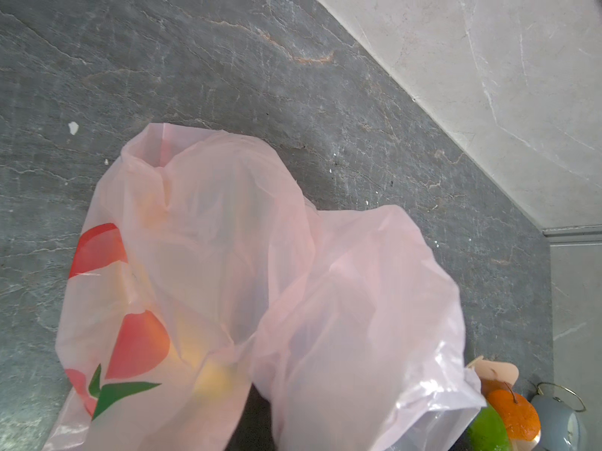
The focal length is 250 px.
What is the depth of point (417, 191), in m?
0.42
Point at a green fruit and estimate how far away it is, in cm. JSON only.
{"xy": [485, 431], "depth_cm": 30.9}
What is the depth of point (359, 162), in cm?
36.2
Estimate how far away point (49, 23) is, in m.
0.21
